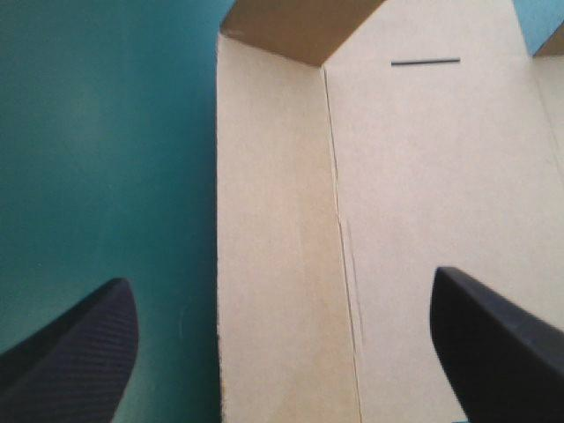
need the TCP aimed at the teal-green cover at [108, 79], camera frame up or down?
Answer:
Up
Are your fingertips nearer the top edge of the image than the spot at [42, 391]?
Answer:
Yes
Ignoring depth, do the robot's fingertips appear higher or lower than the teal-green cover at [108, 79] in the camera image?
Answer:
Lower
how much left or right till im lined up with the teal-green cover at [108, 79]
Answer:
Left 14.1 centimetres
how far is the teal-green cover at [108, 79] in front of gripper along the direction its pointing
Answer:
27.7 centimetres
